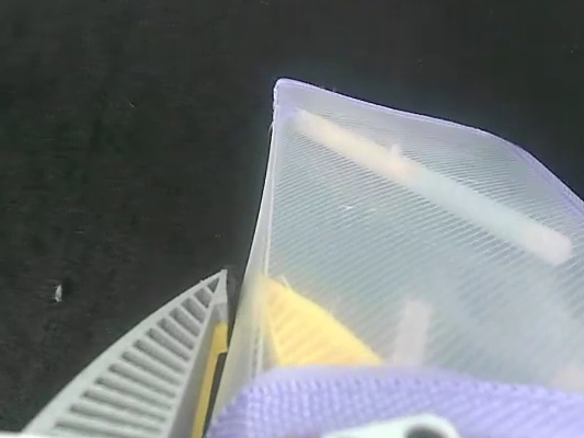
Can you estimate how far the spot at pixel 221,130 is from the spot at pixel 22,179 in centimetres? Answer: I'd say 12.7 cm.
Can you estimate how far the spot at pixel 11,338 is from the spot at pixel 546,112 in centimetres? Answer: Approximately 37.6 cm.
Is the camera more than 70 cm away from the spot at pixel 221,130? (yes/no) Answer: no
What's the distance to the spot at pixel 517,6 from the camera position in centimetres? Answer: It's 33.1 cm away.
